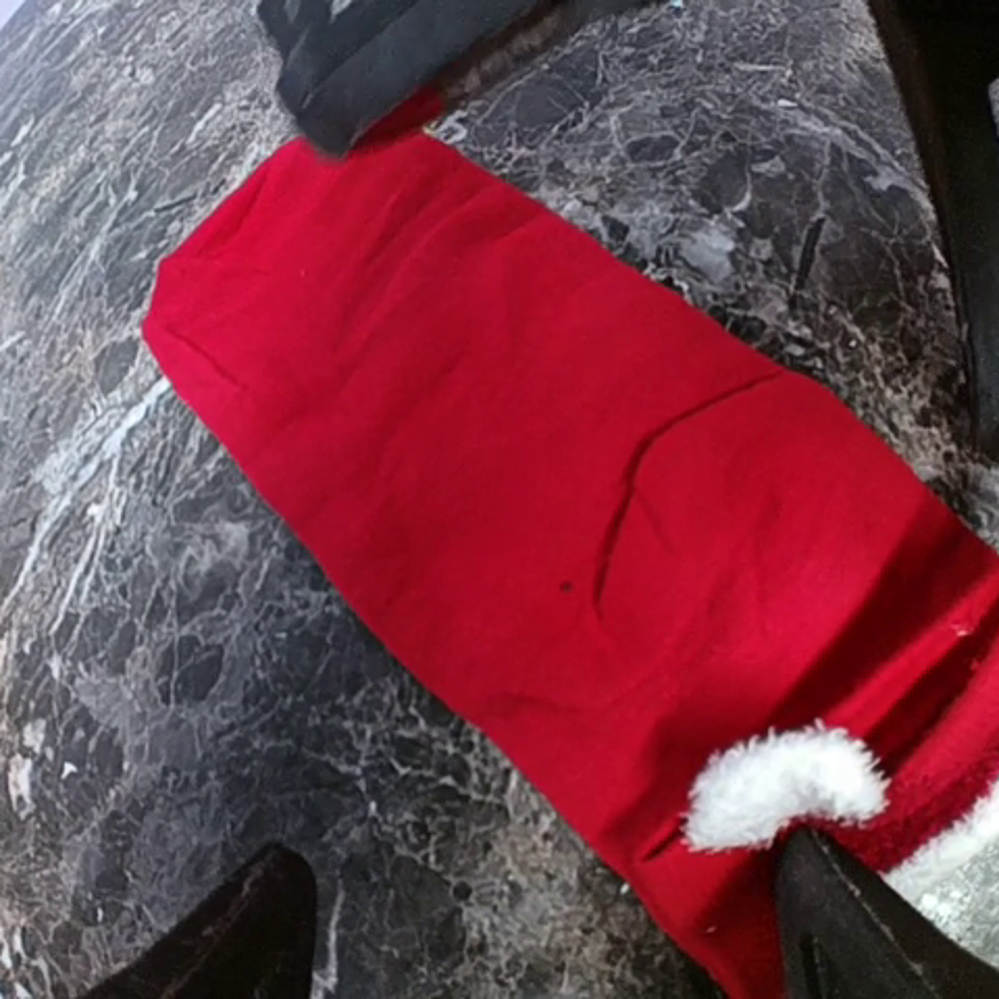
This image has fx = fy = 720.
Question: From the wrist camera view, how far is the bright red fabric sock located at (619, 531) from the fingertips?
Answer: 5.3 cm

